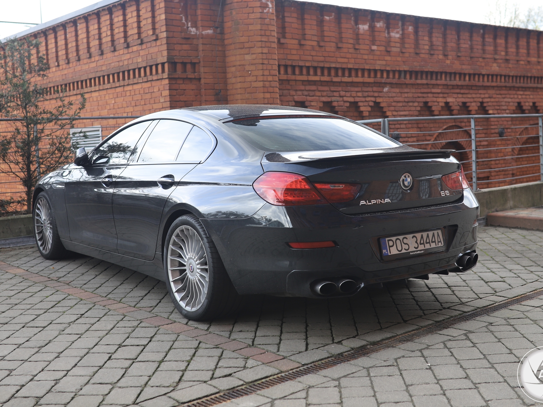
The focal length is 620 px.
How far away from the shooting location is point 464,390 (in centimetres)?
306

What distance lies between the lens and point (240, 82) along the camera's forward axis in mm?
10299

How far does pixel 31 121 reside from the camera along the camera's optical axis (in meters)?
8.31

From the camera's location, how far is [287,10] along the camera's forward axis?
11.1 metres

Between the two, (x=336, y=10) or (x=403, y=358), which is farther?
(x=336, y=10)

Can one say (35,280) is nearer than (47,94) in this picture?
Yes

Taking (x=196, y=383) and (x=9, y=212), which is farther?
(x=9, y=212)

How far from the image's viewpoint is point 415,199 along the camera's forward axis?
404cm

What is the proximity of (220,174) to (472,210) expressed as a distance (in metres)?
1.80

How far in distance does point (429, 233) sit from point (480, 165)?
1179 cm

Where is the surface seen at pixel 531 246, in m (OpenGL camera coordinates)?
(2.96, -0.49, -7.01)

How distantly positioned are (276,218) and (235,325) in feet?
3.28

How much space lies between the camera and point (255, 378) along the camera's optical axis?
3.31 m

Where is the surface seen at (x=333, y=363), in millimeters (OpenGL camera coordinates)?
(355, -915, -3518)

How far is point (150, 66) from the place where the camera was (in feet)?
33.9

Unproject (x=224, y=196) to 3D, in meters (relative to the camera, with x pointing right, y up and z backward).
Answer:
(-0.31, 0.05, -4.05)

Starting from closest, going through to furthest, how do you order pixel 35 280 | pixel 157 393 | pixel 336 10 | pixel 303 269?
pixel 157 393
pixel 303 269
pixel 35 280
pixel 336 10

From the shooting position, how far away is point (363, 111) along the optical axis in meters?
12.7

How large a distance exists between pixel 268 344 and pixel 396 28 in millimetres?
10781

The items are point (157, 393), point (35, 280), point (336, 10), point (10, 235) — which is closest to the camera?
point (157, 393)

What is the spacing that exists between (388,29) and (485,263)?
8.13 m

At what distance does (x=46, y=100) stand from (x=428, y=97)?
342 inches

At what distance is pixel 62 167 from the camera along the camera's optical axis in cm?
648
